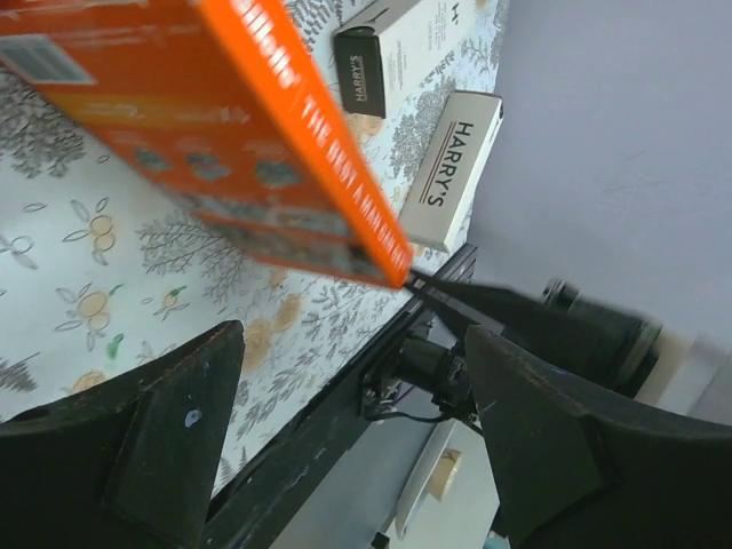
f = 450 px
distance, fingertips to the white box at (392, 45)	21.7cm
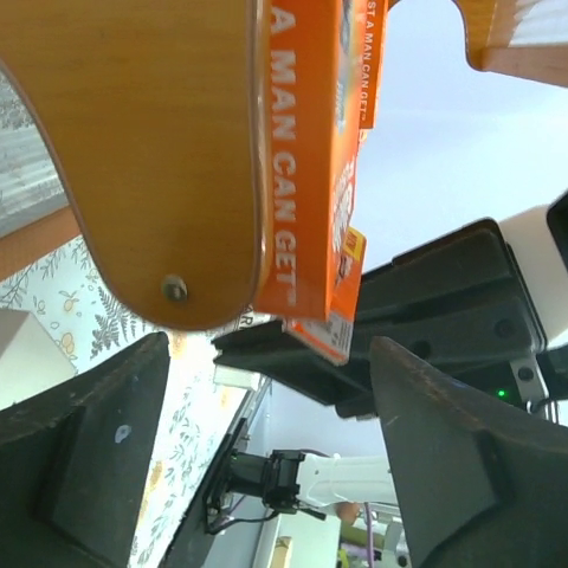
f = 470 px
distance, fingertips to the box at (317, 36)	9.4cm
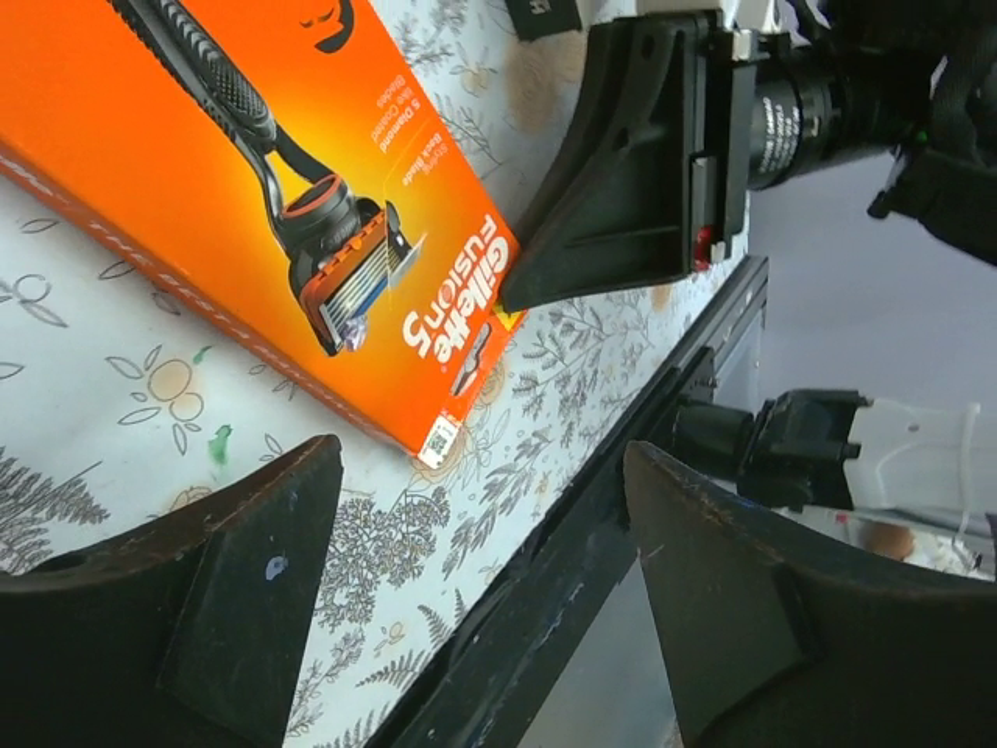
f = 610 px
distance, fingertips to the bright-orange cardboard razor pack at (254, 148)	9.7cm
